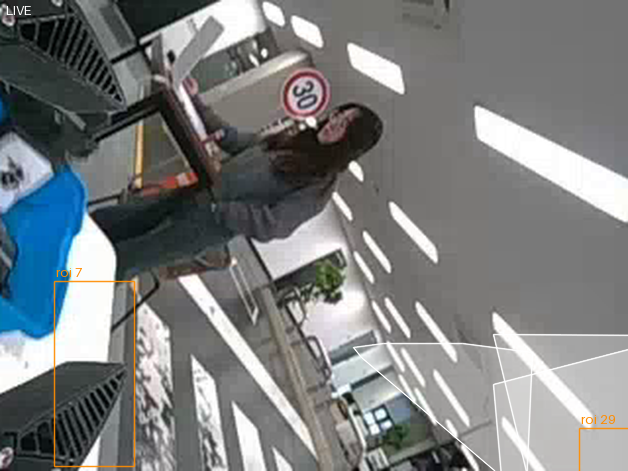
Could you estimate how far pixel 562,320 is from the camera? 3.46 m
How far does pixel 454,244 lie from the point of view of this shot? 4.68 m
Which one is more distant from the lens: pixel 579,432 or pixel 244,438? pixel 579,432
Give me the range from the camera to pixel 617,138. 2.20 m
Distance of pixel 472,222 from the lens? 4.11 m
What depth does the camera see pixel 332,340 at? 8.63 m
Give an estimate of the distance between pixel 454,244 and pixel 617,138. 2.55 m
